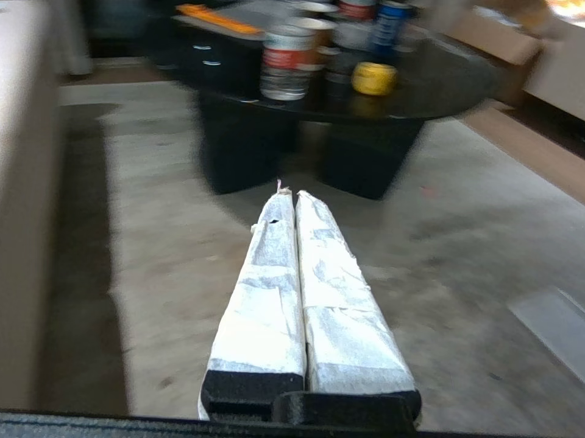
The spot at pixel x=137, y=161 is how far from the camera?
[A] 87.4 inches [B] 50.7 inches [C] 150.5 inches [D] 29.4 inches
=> [B]
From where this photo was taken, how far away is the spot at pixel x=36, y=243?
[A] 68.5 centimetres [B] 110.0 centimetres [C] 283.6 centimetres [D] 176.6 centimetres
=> [A]
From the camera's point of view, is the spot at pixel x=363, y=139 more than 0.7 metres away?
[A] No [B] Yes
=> [B]
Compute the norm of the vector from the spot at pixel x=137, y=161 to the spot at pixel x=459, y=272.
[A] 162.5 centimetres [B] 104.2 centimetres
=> [B]
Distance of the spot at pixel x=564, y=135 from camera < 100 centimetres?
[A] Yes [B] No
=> [B]
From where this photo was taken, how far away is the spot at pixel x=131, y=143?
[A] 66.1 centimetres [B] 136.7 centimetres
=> [B]
